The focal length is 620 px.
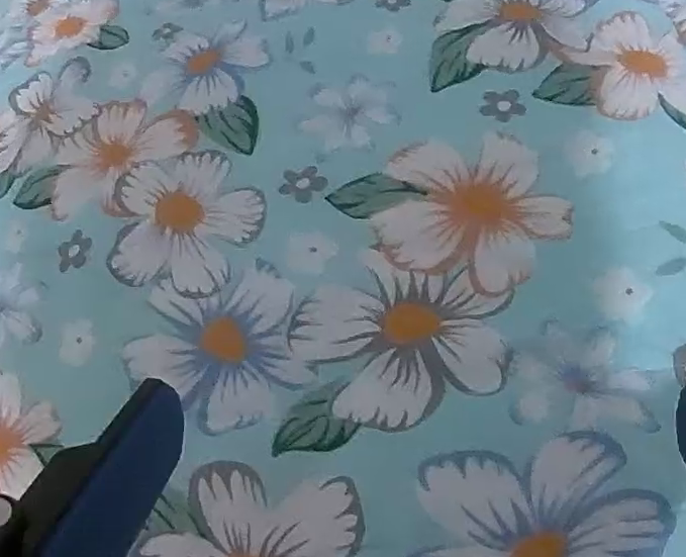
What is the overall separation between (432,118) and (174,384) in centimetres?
14.1

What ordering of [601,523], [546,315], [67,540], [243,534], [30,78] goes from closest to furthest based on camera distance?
[67,540], [601,523], [243,534], [546,315], [30,78]

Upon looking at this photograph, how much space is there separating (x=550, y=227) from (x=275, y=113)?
0.418 ft

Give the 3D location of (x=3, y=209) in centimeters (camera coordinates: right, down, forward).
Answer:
(-16.5, -2.8, 26.6)

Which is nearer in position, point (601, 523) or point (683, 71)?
point (601, 523)

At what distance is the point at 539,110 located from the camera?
23.0 centimetres

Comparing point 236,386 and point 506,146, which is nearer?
point 236,386

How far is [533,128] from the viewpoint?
227mm

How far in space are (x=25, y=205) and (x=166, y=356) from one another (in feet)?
0.38

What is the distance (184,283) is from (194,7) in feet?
0.59

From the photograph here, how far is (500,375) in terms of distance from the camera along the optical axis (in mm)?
184

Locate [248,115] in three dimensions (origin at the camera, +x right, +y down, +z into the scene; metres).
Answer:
(-0.043, -0.070, 0.264)

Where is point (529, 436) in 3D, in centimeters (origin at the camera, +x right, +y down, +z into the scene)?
(5.2, 4.6, 16.9)

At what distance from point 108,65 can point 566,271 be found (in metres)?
0.25

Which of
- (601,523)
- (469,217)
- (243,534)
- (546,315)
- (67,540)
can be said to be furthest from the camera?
(469,217)

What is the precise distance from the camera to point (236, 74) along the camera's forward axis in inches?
10.99

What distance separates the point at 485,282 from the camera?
202mm

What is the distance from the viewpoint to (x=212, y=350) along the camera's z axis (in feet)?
0.69

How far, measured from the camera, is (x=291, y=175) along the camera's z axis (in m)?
0.24

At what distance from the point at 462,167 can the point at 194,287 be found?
0.357 ft

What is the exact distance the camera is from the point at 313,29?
28.7 centimetres

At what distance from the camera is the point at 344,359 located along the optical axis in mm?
199

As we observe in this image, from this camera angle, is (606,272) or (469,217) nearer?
(606,272)
